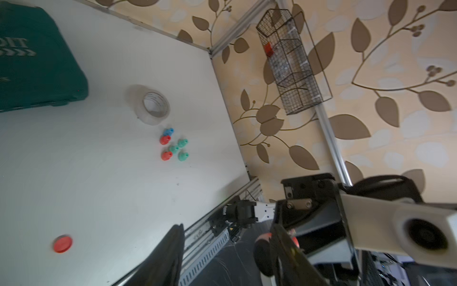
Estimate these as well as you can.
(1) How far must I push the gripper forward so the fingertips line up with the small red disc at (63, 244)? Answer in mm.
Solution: 134 mm
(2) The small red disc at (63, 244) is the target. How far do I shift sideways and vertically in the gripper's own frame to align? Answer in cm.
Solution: 33 cm left / 22 cm down
